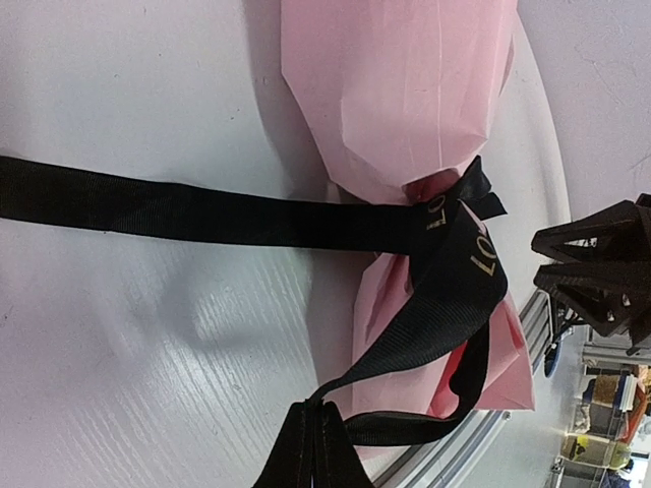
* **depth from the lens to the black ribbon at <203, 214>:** 0.156 metres
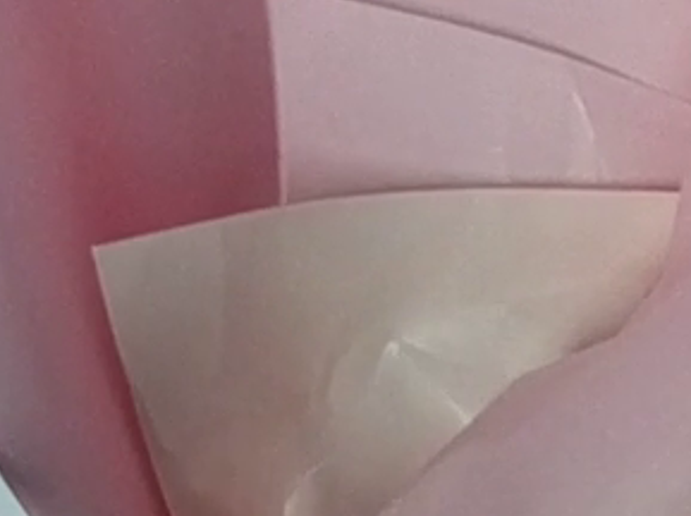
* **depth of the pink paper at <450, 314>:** 0.095 metres
